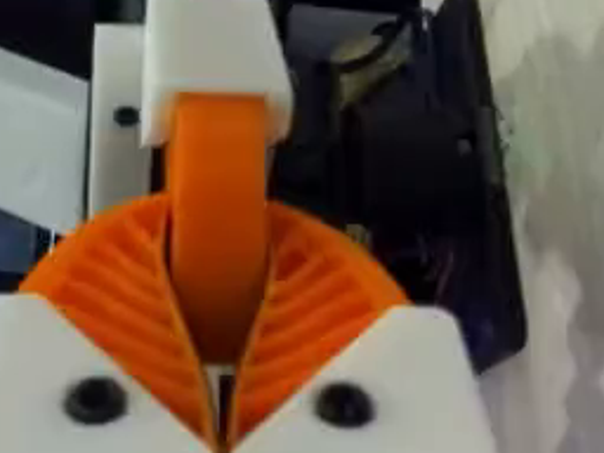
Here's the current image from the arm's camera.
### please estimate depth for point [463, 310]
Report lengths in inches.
17.3 inches

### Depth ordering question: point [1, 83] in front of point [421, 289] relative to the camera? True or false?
True

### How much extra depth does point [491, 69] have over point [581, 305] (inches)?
3.5 inches

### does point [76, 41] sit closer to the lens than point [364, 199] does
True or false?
True

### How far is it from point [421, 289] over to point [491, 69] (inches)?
4.8 inches

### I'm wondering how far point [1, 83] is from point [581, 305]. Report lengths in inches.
9.5 inches

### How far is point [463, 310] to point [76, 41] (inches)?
9.2 inches

